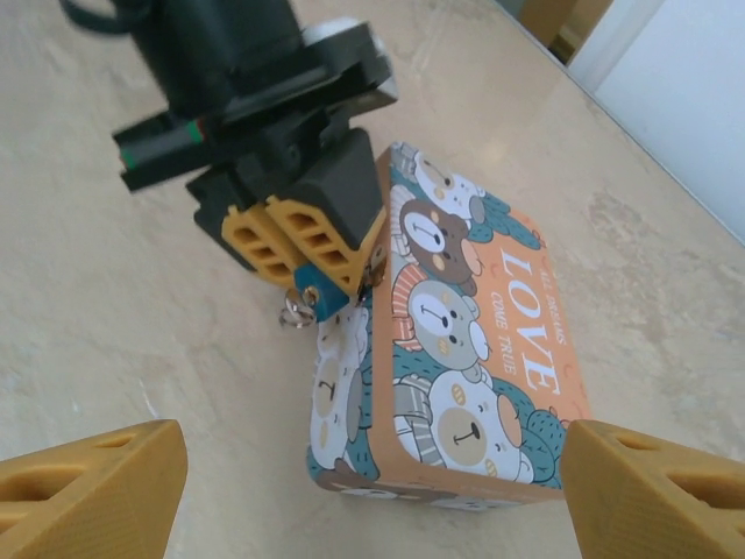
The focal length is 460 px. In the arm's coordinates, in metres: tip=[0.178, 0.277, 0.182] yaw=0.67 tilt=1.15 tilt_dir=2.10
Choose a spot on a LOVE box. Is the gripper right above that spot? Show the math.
LOVE box: at (466, 349)
Where the gripper would land: (270, 548)
Offset right in the picture ≈ 0.065 m
Offset up in the picture ≈ 0.069 m
Picture right, in the arm's axes = (cos(yaw), sin(yaw)) = (cos(0.67), sin(0.67)) = (0.784, 0.621)
Picture up, in the arm's axes = (-sin(yaw), cos(yaw)) = (-0.621, 0.784)
Move = offset right × picture right + offset up × picture up = 0.065 × (0.784, 0.621) + 0.069 × (-0.621, 0.784) = (0.008, 0.094) m
Target = tip + move = (0.178, 0.277) + (0.008, 0.094) = (0.186, 0.371) m
Distance to move = √(0.008² + 0.094²) = 0.094 m
Lined up (within 0.02 m)? 0.094 ≥ 0.02, so no
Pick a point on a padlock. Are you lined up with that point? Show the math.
Padlock: at (311, 287)
Where the gripper would land: (270, 548)
Offset right in the picture ≈ -0.007 m, after correcting for the viewing angle (in raw pixels, the point is right of the landing spot)
Offset up in the picture ≈ 0.082 m
Picture right, in the arm's axes = (cos(yaw), sin(yaw)) = (cos(0.67), sin(0.67)) = (0.784, 0.621)
Picture up, in the arm's axes = (-sin(yaw), cos(yaw)) = (-0.621, 0.784)
Move = offset right × picture right + offset up × picture up = -0.007 × (0.784, 0.621) + 0.082 × (-0.621, 0.784) = (-0.056, 0.060) m
Target = tip + move = (0.178, 0.277) + (-0.056, 0.060) = (0.122, 0.337) m
Distance to move = √((-0.056)² + 0.060²) = 0.082 m
Lined up (within 0.02 m)? 0.082 ≥ 0.02, so no
